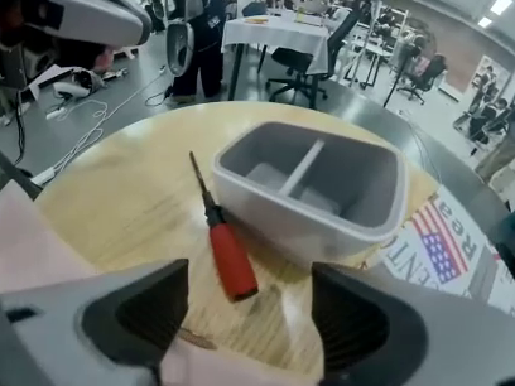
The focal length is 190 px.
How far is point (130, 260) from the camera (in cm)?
14.0
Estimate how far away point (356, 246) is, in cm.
8.8
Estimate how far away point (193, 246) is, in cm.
15.6
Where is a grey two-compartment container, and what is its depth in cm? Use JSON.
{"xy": [327, 196], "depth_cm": 18.2}
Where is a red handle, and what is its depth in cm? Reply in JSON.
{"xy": [235, 270], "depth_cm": 12.8}
